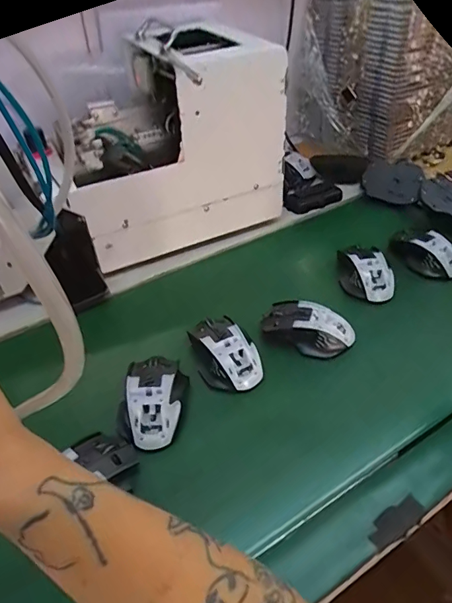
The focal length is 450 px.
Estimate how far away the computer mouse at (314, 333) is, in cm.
59.0
